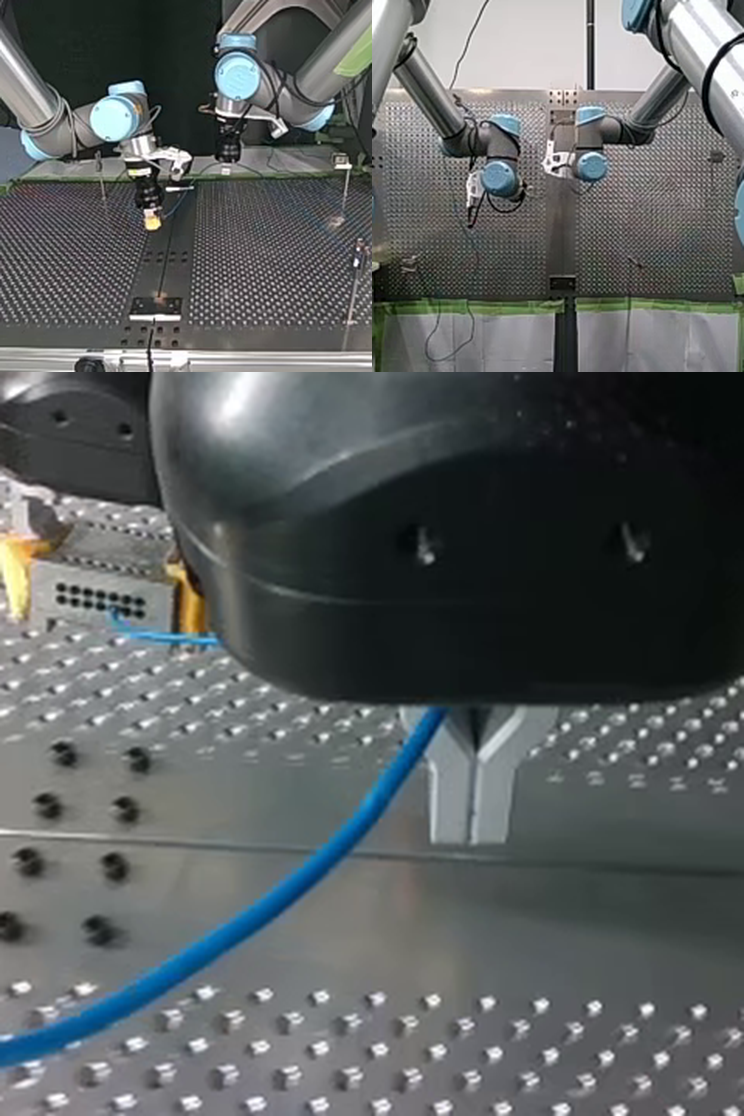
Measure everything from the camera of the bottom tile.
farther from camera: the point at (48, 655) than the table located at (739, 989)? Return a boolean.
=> True
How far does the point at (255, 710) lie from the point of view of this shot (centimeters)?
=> 44.1 centimeters
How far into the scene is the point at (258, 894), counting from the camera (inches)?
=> 14.2 inches
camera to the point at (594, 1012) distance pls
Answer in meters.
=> 0.339 meters
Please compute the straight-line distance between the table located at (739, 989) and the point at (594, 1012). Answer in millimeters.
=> 60 millimeters
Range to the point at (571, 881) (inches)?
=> 15.1 inches
